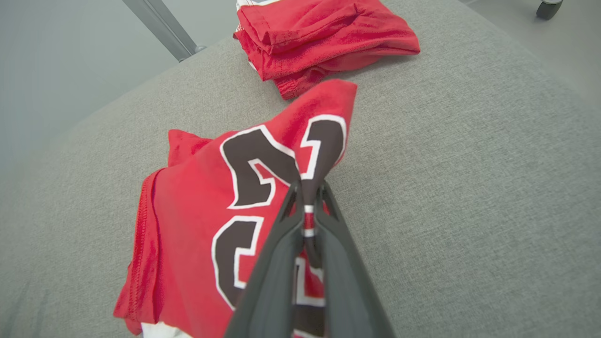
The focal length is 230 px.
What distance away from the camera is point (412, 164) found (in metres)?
0.18

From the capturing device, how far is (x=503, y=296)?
0.435ft

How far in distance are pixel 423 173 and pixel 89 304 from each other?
324mm

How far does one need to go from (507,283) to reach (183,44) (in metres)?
0.77

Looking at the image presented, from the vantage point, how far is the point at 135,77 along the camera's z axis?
0.63 meters

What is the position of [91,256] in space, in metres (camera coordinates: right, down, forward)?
(-0.219, 0.094, 0.234)

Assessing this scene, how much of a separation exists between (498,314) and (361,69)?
0.724ft

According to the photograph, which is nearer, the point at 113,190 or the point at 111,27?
the point at 113,190

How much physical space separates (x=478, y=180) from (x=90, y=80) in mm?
853

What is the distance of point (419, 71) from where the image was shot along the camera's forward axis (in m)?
0.21

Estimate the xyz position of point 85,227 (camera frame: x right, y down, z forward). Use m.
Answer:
(-0.244, 0.068, 0.255)

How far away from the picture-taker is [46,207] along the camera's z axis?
0.30 meters

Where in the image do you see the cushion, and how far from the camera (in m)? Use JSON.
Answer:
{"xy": [469, 164], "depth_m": 0.168}

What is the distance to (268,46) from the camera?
20.5 cm

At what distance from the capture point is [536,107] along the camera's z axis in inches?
6.70

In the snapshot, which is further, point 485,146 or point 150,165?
point 150,165

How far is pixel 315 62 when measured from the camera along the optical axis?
8.25 inches

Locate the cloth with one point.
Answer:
(197, 211)

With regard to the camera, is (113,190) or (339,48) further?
(113,190)
